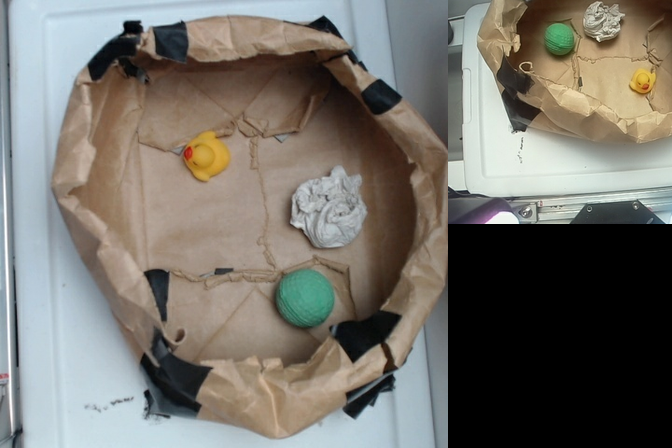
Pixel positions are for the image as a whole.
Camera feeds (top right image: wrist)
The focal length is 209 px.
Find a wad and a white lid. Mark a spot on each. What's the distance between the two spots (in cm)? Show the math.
Wad: at (602, 19), depth ≈ 27.5 cm
White lid: at (604, 160), depth ≈ 28.6 cm
Offset across the image ≈ 19.0 cm
Depth offset = 28.6 - 27.5 = 1.1 cm
Straight-line distance = √(offset across the image² + depth offset²) = √(19.0² + 1.1²) = 19.0 cm
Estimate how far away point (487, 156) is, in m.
0.292
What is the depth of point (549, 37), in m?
0.267
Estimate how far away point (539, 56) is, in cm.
30.1
